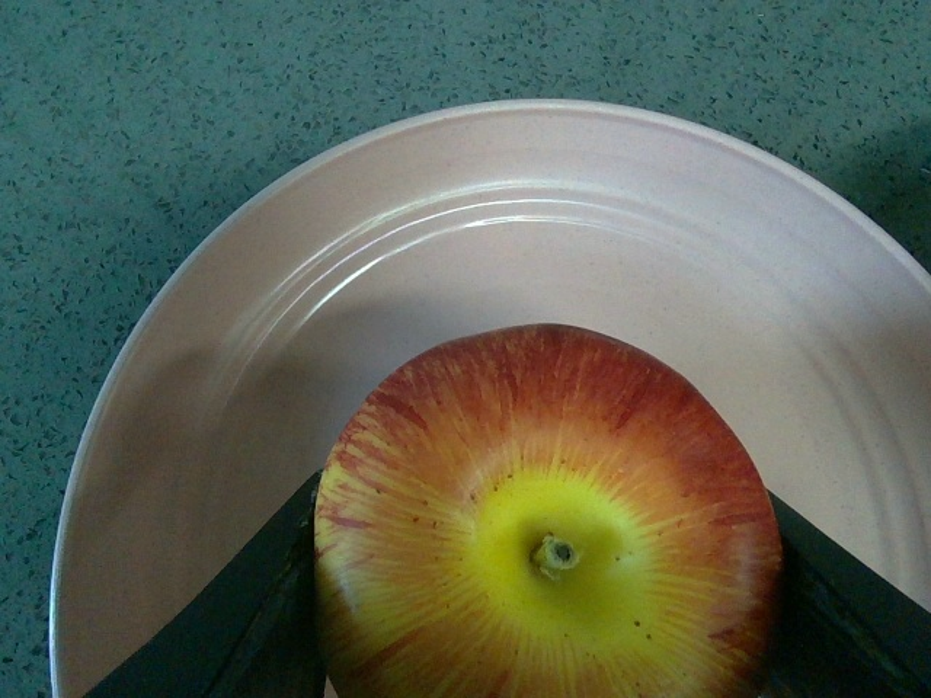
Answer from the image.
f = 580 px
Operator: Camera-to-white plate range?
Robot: 5.6 inches
